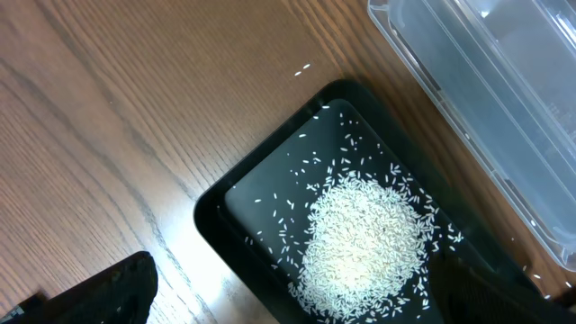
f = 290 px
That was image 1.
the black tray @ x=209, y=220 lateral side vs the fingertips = Left
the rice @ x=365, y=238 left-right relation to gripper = Right
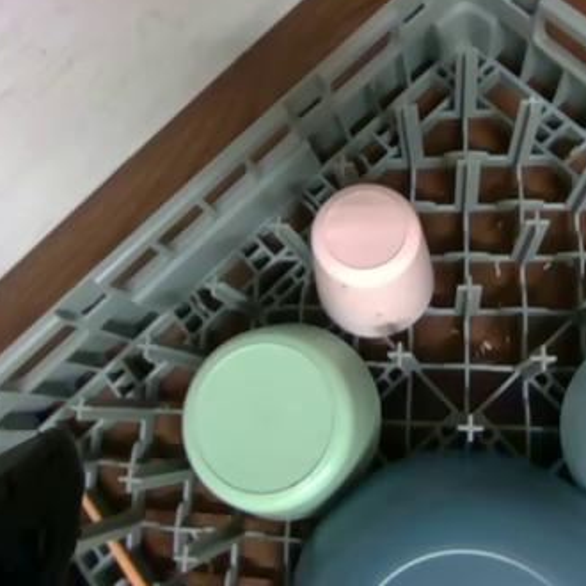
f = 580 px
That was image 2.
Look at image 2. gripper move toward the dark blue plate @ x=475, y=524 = Right: 5.7 cm / down: 15.5 cm / forward: 12.5 cm
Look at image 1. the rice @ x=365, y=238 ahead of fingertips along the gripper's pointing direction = 15.2 cm
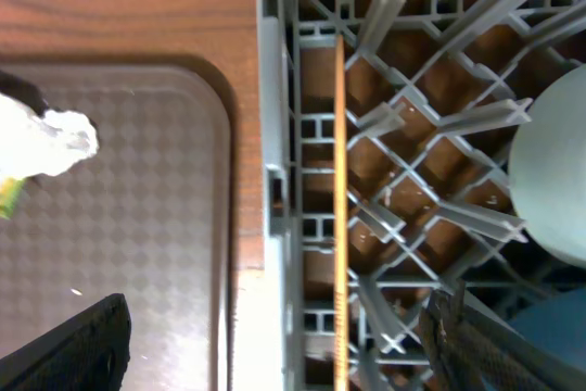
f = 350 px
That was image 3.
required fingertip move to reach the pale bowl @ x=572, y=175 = Right: 13.6 cm / up: 1.4 cm / forward: 7.5 cm
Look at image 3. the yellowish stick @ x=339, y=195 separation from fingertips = 13.8 cm
